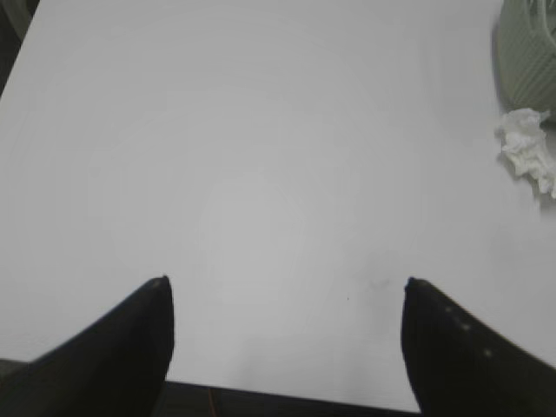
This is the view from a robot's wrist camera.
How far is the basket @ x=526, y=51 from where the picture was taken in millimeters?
349

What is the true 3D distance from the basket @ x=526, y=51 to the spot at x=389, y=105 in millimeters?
117

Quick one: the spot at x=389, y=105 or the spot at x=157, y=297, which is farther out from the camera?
spot at x=389, y=105

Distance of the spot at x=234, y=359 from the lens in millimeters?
318

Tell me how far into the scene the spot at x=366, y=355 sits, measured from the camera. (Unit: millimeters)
321

